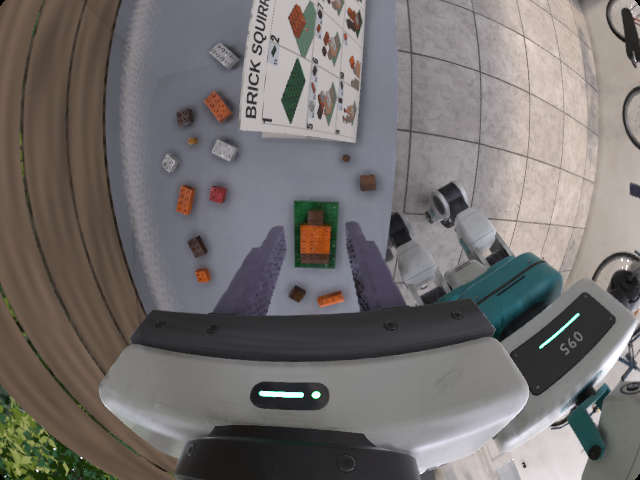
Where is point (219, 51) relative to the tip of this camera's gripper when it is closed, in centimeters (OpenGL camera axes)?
(-20.7, 39.3, -15.2)

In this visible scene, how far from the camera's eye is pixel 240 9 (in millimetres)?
332

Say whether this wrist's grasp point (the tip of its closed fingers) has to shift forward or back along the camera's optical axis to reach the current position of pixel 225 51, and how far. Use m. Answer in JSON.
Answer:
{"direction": "forward", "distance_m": 0.153}

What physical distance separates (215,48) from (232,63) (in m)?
0.059

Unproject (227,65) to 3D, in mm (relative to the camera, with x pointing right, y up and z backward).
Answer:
(-191, 360, -374)

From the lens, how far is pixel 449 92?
39.52 inches

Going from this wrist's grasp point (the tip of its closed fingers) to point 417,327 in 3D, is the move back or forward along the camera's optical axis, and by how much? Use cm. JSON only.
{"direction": "back", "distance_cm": 14.1}

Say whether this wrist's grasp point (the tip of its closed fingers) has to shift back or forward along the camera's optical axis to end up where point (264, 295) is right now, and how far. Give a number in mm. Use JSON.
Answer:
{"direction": "back", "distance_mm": 77}

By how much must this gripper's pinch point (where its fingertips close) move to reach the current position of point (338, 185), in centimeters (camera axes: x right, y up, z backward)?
(4.3, 11.2, -28.6)

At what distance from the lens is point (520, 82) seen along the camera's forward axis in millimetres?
913

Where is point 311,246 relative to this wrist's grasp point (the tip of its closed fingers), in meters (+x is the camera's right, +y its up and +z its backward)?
(-0.015, -0.017, -0.312)

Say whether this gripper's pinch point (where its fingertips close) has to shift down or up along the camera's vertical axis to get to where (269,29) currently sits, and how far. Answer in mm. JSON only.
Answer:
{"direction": "up", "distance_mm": 228}

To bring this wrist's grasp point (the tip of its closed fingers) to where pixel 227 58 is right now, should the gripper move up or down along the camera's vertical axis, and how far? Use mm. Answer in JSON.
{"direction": "up", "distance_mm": 372}

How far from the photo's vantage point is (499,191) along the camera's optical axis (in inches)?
47.54

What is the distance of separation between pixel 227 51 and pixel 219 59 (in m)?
0.024

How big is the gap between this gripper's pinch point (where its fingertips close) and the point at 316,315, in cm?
13.4

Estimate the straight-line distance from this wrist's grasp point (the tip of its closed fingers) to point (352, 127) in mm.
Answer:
312

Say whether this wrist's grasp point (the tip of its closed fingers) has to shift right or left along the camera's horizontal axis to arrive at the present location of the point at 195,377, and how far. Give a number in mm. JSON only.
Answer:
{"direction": "left", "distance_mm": 30}

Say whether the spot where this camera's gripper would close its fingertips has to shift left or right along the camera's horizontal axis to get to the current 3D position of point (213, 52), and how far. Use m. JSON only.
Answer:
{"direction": "left", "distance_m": 0.219}

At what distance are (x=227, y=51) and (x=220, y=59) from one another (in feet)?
0.073
